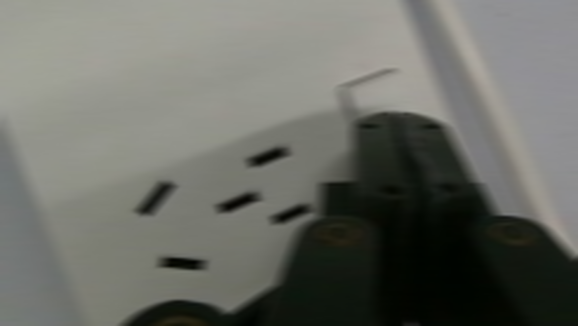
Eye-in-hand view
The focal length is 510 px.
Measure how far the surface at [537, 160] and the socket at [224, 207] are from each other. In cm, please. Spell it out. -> Nine centimetres
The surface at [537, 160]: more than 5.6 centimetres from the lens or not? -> Yes
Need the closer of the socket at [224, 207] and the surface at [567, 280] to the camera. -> The surface at [567, 280]
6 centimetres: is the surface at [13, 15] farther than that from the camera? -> Yes
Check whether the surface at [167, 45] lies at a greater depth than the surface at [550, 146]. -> No
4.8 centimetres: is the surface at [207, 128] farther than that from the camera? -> Yes
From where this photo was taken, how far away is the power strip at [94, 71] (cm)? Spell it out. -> Ten centimetres
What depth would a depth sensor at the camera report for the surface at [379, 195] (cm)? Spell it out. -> Eight centimetres
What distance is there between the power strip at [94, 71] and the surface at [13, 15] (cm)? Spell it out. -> Two centimetres
